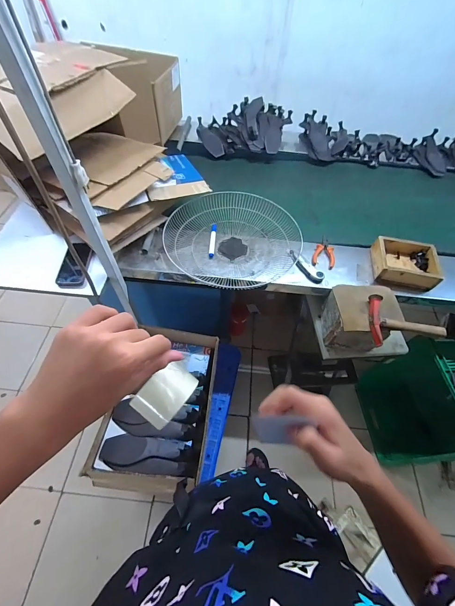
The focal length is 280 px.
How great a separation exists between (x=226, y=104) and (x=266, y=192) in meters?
1.186

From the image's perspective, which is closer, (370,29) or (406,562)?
(406,562)

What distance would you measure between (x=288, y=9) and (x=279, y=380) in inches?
80.37

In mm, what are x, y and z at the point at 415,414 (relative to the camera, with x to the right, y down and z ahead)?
(957, 566, 1404)

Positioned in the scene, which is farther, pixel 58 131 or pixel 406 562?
pixel 58 131

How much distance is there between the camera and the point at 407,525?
1.012ft

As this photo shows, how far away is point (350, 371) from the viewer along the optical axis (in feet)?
4.017

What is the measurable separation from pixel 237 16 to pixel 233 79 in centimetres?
28.7

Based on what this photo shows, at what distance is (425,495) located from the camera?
1258mm

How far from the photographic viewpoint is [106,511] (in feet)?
3.793

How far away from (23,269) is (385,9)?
2332 mm

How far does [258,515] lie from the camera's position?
35.9 centimetres

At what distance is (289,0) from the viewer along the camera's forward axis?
1.521 m

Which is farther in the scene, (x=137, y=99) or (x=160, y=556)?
(x=137, y=99)

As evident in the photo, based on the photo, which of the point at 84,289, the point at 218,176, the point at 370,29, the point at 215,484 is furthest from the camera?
the point at 370,29

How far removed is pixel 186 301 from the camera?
3.744ft

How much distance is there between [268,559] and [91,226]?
0.692 metres

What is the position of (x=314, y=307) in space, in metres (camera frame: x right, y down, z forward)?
(0.300, 0.017, 0.955)

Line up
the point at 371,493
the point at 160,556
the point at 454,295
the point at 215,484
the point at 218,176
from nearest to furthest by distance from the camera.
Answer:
the point at 371,493, the point at 160,556, the point at 215,484, the point at 454,295, the point at 218,176

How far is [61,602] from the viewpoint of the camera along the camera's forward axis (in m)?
1.013

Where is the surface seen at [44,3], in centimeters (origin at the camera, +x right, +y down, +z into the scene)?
(-105.4, -171.5, 158.6)

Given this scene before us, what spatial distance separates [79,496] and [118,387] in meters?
1.330

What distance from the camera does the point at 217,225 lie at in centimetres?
96.6
